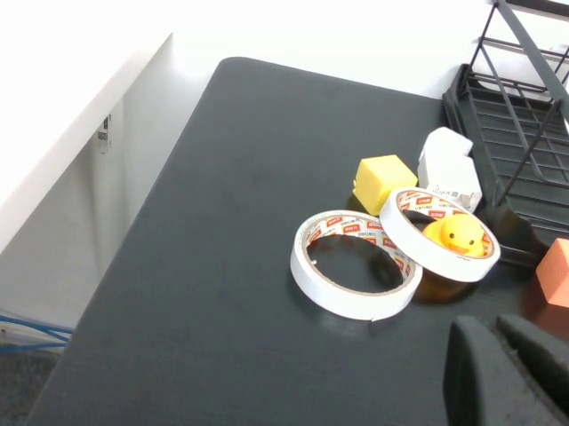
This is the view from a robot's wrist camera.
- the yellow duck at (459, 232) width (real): 0.039 meters
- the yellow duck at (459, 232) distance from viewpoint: 0.393 meters
